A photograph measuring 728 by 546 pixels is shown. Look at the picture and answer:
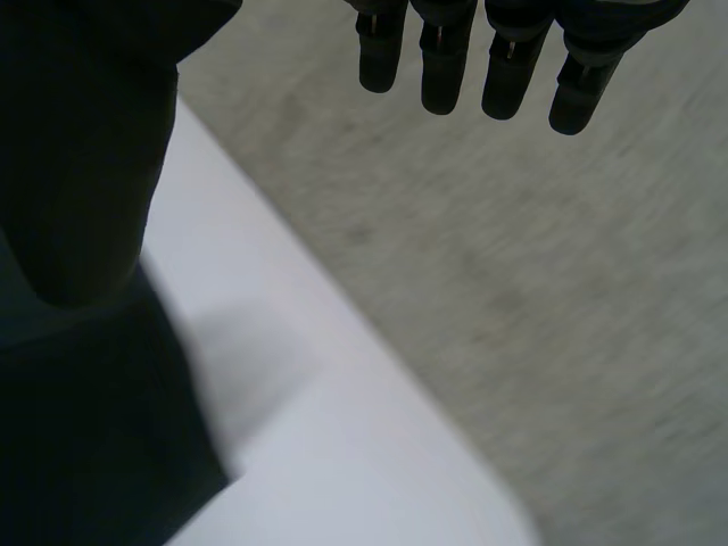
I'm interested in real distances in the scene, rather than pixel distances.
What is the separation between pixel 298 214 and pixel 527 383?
0.369 meters

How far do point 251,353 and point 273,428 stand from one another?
2.55 inches

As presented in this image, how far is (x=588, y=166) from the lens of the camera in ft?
1.666

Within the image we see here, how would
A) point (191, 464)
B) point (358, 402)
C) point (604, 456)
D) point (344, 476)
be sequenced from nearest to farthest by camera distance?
point (191, 464) → point (344, 476) → point (358, 402) → point (604, 456)

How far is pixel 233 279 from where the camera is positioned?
0.404 meters

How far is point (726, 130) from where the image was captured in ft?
1.531

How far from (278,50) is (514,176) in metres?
0.344

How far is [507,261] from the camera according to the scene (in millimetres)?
547

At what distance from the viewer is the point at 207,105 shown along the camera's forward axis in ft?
2.038

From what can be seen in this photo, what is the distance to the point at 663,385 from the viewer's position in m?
0.519

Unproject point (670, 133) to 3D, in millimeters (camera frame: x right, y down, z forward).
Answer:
(337, -147, 481)

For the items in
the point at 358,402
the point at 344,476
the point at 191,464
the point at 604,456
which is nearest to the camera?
the point at 191,464

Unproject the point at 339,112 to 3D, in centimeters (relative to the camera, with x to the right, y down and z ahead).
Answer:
(-2.6, -20.1, 57.4)

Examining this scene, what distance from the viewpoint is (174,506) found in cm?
22.2

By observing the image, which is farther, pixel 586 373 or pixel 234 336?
pixel 586 373

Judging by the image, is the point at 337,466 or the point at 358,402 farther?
the point at 358,402

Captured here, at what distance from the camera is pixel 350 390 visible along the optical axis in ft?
1.435

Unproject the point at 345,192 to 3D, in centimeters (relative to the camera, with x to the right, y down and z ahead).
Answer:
(-1.9, -10.0, 58.8)

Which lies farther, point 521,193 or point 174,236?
point 521,193

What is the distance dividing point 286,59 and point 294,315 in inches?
13.65

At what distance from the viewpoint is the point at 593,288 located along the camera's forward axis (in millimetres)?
526

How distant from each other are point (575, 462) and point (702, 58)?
0.480m

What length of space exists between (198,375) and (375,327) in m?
0.335
